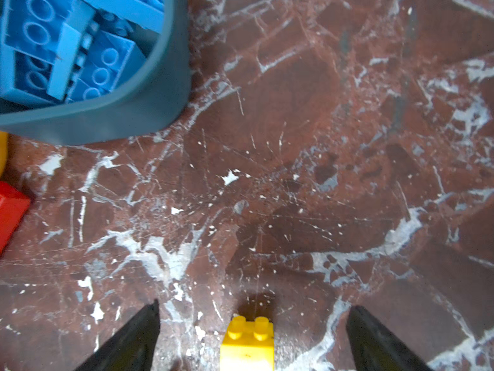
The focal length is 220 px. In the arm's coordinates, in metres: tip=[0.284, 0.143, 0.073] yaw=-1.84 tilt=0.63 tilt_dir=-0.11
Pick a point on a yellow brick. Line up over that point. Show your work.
Yellow brick: at (247, 347)
Spot straight below the gripper: (258, 278)
Gap right in the picture ≈ -0.003 m
Gap up in the picture ≈ -0.029 m
Picture right, in the arm's axes = (cos(yaw), sin(yaw)) = (cos(-1.84), sin(-1.84)) = (-0.266, -0.964)
Picture up, in the arm's axes = (-sin(yaw), cos(yaw)) = (0.964, -0.266)
Move = gap right * picture right + gap up * picture up = -0.003 * (-0.266, -0.964) + (-0.029) * (0.964, -0.266) = (-0.027, 0.011) m
Target = tip + move = (0.284, 0.143) + (-0.027, 0.011) = (0.257, 0.154) m
Distance to move = sqrt((-0.027)^2 + 0.011^2) = 0.029 m
Lined up before the move (within 0.02 m)? 0.029 >= 0.02, so no
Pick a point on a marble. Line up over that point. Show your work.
Marble: at (316, 165)
Spot straight below the gripper: (258, 278)
Gap right in the picture ≈ 0.047 m
Gap up in the picture ≈ 0.079 m
Picture right, in the arm's axes = (cos(yaw), sin(yaw)) = (cos(-1.84), sin(-1.84)) = (-0.266, -0.964)
Picture up, in the arm's axes = (-sin(yaw), cos(yaw)) = (0.964, -0.266)
Move = gap right * picture right + gap up * picture up = 0.047 * (-0.266, -0.964) + 0.079 * (0.964, -0.266) = (0.064, -0.066) m
Target = tip + move = (0.284, 0.143) + (0.064, -0.066) = (0.348, 0.077) m
Distance to move = sqrt(0.064^2 + (-0.066)^2) = 0.092 m
Lined up before the move (within 0.02 m)? 0.092 >= 0.02, so no
